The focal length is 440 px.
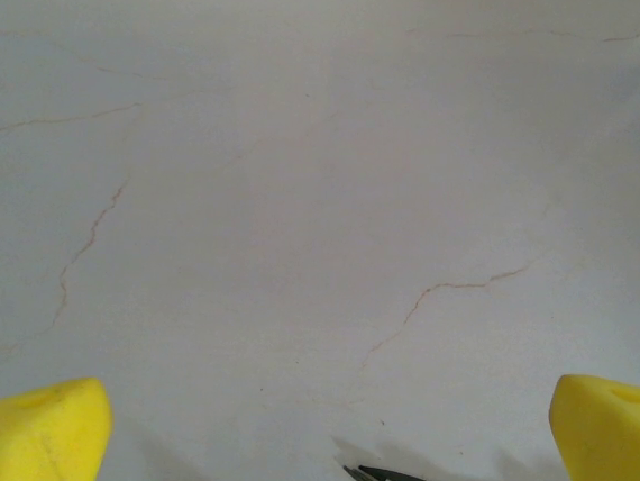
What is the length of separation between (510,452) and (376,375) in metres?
0.084

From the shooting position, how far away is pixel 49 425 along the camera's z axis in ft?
0.251

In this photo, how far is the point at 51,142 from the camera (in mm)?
299

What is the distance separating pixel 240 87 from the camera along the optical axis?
0.330 metres

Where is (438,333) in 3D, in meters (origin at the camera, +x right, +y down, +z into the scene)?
(0.072, 0.056, 0.268)

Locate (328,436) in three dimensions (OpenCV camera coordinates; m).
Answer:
(0.005, 0.107, 0.241)

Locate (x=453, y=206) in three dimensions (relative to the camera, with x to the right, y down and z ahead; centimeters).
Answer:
(9.2, -2.4, 30.4)

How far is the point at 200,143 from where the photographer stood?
1.009 feet

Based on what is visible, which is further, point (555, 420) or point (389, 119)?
point (389, 119)

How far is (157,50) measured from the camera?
338 mm

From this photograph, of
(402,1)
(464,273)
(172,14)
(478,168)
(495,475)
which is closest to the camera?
(495,475)

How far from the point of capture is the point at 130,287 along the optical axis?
265 millimetres

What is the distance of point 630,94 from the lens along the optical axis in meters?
0.359

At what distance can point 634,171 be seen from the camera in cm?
32.8

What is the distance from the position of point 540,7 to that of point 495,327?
30.5 centimetres

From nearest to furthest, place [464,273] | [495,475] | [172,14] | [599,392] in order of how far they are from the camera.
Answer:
[599,392]
[495,475]
[464,273]
[172,14]

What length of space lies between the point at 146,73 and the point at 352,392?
26.9cm

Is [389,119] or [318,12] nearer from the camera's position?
[389,119]

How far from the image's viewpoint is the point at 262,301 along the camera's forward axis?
267 mm

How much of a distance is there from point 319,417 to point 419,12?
33.4 cm

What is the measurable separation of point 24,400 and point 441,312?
0.232 m

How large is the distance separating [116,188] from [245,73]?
0.423ft

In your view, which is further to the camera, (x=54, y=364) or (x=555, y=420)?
(x=54, y=364)
